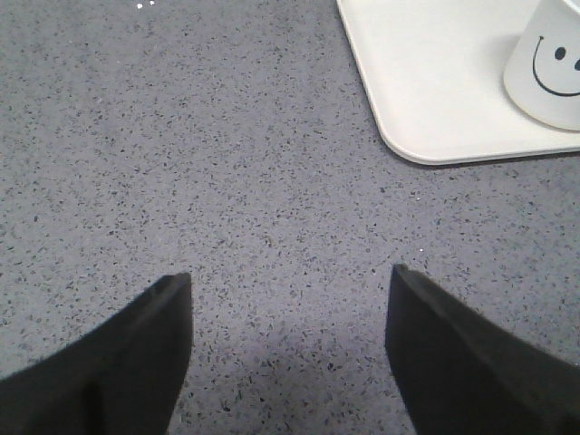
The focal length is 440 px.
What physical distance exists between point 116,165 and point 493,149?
0.262 m

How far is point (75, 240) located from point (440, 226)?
0.225 metres

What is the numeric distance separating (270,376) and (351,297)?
0.062 meters

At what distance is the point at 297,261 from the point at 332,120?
0.119 metres

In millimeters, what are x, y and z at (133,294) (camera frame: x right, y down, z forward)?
(-88, 54, 251)

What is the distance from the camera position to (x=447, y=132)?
327mm

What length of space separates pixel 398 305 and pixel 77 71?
330 mm

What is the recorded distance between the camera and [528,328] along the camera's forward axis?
0.820ft

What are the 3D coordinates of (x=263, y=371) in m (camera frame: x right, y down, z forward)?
(-0.014, 0.090, 0.231)

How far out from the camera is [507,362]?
0.237 feet

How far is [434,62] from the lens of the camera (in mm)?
370

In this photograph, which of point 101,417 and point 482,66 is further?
point 482,66

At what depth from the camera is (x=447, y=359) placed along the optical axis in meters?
0.085

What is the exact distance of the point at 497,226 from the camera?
0.286m

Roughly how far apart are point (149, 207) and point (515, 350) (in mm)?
243

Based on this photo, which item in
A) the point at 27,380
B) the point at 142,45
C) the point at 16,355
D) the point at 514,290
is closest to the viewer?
the point at 27,380

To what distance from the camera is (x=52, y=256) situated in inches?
10.31

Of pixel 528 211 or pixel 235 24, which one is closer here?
pixel 528 211

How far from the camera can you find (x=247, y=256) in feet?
0.875

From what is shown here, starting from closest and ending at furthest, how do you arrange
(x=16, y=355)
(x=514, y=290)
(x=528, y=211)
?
(x=16, y=355) → (x=514, y=290) → (x=528, y=211)

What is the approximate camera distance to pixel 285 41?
0.379 meters

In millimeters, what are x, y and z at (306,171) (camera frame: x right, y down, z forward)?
(11, -18, 304)

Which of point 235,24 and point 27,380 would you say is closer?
point 27,380
